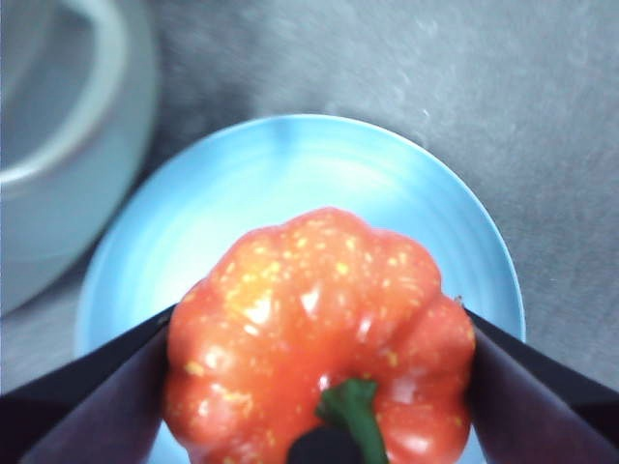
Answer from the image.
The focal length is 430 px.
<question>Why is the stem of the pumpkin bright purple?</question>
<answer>The pumpkin's stem is actually green, not purple.</answer>
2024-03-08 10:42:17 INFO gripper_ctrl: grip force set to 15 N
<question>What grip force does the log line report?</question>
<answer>15 N</answer>
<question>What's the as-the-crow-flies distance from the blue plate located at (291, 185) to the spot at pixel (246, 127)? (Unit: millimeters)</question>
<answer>39</answer>
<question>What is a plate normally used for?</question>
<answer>Serving or holding food</answer>
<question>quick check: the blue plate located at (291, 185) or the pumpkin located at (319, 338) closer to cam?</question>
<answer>pumpkin</answer>
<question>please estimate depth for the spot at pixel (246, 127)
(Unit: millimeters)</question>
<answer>218</answer>
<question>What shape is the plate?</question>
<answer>The plate is round.</answer>
